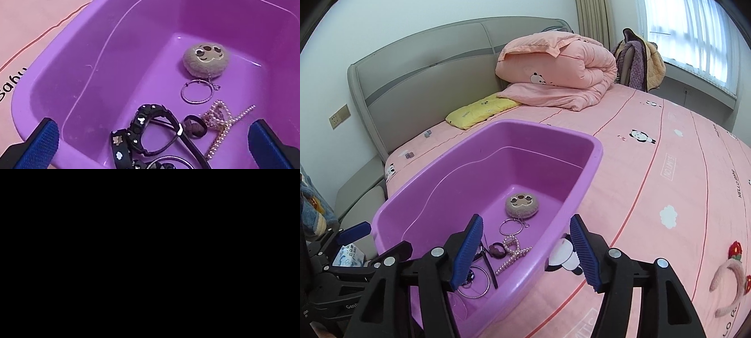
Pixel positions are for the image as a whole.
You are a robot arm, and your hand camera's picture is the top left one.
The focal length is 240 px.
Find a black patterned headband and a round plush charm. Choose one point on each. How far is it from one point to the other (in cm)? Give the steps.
Black patterned headband: at (121, 152), depth ≈ 28.0 cm
Round plush charm: at (207, 59), depth ≈ 37.8 cm
Offset across the image ≈ 17.0 cm
Depth offset = 37.8 − 28.0 = 9.8 cm
Total distance = √(offset across the image² + depth offset²) = √(17.0² + 9.8²) = 19.6 cm
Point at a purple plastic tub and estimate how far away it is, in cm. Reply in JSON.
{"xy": [84, 42], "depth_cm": 21.2}
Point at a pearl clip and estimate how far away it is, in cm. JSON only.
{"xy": [222, 121], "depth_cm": 32.0}
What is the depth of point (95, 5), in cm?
22.2
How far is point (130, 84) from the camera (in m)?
0.342
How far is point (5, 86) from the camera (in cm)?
36.1
